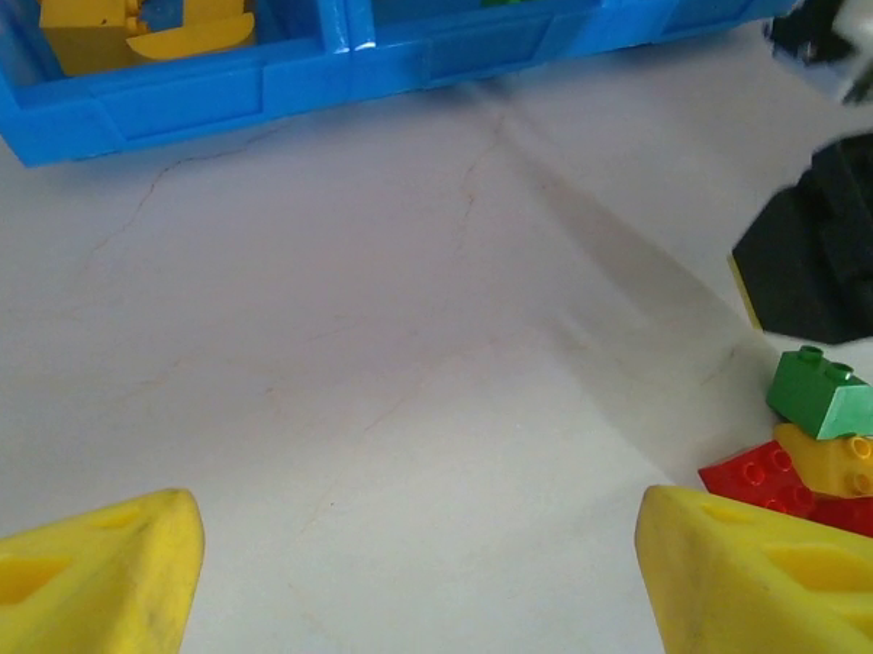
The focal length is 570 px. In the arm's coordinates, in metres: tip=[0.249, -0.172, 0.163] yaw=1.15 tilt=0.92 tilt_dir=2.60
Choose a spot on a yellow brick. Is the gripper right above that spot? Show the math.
Yellow brick: pixel (836, 466)
Going straight down, the gripper lands at: (359, 559)
Error right in the image ≈ 0.206 m
Error up in the image ≈ 0.037 m
Image right, in the arm's axes = (cos(yaw), sin(yaw)) = (cos(1.15), sin(1.15)) = (0.408, 0.913)
Image up, in the arm's axes = (-sin(yaw), cos(yaw)) = (-0.913, 0.408)
Move = error right · image right + error up · image up = 0.206 · (0.408, 0.913) + 0.037 · (-0.913, 0.408) = (0.050, 0.203) m
Goal = tip + move = (0.249, -0.172) + (0.050, 0.203) = (0.299, 0.031) m
Length of the move = √(0.050² + 0.203²) = 0.209 m
Lined up (within 0.02 m)? 0.209 ≥ 0.02, so no
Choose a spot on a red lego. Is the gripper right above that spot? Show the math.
Red lego: pixel (759, 476)
Going straight down, the gripper lands at: (359, 559)
Error right in the image ≈ 0.165 m
Error up in the image ≈ 0.031 m
Image right, in the arm's axes = (cos(yaw), sin(yaw)) = (cos(1.15), sin(1.15)) = (0.408, 0.913)
Image up, in the arm's axes = (-sin(yaw), cos(yaw)) = (-0.913, 0.408)
Move = error right · image right + error up · image up = 0.165 · (0.408, 0.913) + 0.031 · (-0.913, 0.408) = (0.039, 0.163) m
Goal = tip + move = (0.249, -0.172) + (0.039, 0.163) = (0.288, -0.009) m
Length of the move = √(0.039² + 0.163²) = 0.168 m
Lined up (within 0.02 m)? 0.168 ≥ 0.02, so no
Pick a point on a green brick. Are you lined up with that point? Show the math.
Green brick: pixel (817, 392)
Going straight down, the gripper lands at: (359, 559)
Error right in the image ≈ 0.201 m
Error up in the image ≈ 0.068 m
Image right, in the arm's axes = (cos(yaw), sin(yaw)) = (cos(1.15), sin(1.15)) = (0.408, 0.913)
Image up, in the arm's axes = (-sin(yaw), cos(yaw)) = (-0.913, 0.408)
Move = error right · image right + error up · image up = 0.201 · (0.408, 0.913) + 0.068 · (-0.913, 0.408) = (0.020, 0.211) m
Goal = tip + move = (0.249, -0.172) + (0.020, 0.211) = (0.269, 0.039) m
Length of the move = √(0.020² + 0.211²) = 0.212 m
Lined up (within 0.02 m)? 0.212 ≥ 0.02, so no
